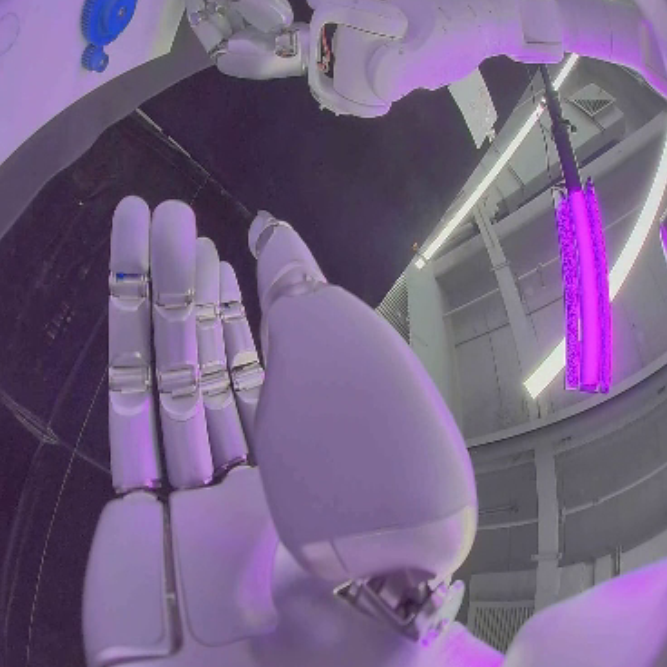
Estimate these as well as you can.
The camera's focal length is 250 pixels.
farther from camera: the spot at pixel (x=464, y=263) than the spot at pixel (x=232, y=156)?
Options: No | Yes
Yes

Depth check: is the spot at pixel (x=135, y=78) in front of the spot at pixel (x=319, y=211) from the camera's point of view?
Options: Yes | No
Yes

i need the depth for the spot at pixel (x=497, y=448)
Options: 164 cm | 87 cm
164 cm

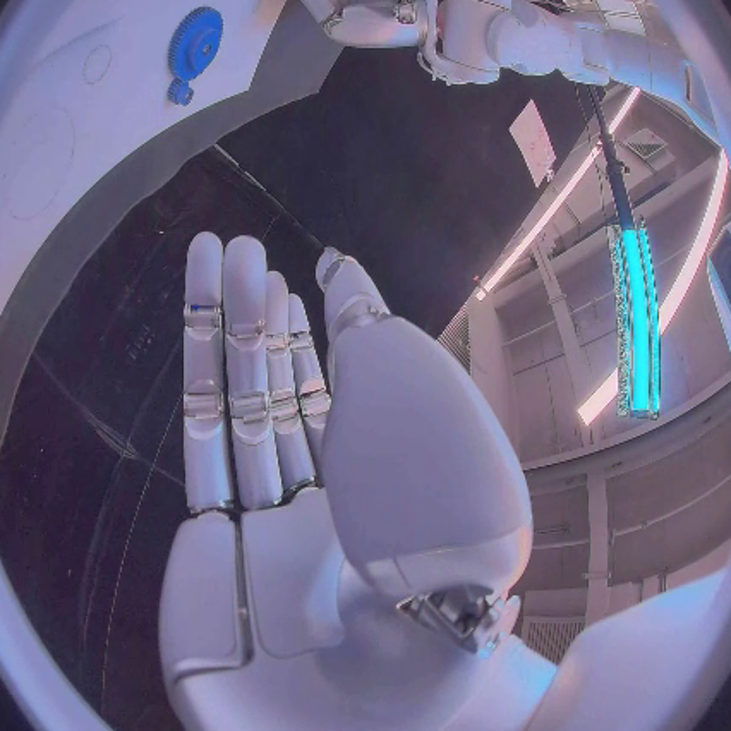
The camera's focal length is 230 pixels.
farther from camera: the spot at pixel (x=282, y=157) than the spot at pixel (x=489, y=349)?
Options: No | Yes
No

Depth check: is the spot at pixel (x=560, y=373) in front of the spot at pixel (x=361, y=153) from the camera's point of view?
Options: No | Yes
No

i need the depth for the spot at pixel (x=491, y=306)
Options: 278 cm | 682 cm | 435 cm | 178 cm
278 cm

